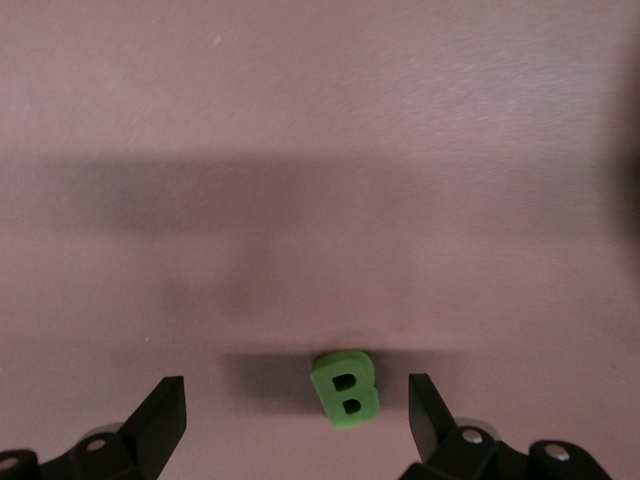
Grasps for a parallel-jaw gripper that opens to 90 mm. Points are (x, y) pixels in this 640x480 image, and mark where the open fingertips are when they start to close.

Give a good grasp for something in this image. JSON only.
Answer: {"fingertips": [[293, 393], [402, 377]]}

